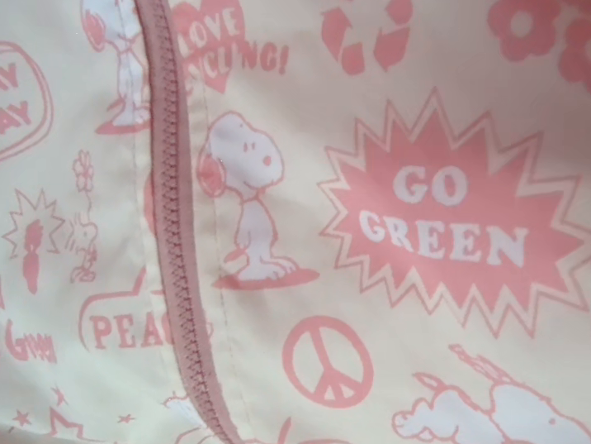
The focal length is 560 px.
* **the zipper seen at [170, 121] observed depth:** 19.4 cm
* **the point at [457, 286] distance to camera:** 14.8 cm
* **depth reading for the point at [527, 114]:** 13.0 cm
